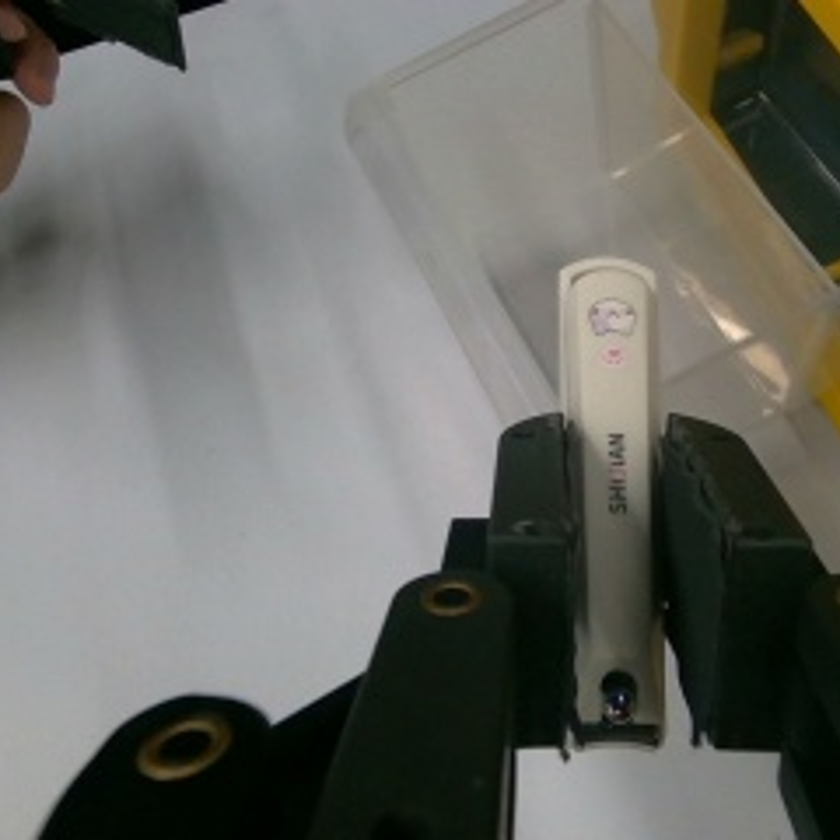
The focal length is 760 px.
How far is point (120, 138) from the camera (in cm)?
33.6
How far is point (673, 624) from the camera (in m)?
0.085
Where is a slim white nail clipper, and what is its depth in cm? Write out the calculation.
Position in the image: (607, 288)
Endpoints: (606, 260), (616, 739)
Apparent size = √((616 - 606)² + (739 - 260)²) = 479 px
Physical size ≈ 5.6 cm
Depth = focal length × physical size / apparent size = 760 × 5.6 / 479 = 8.9 cm
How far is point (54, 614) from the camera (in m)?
0.261
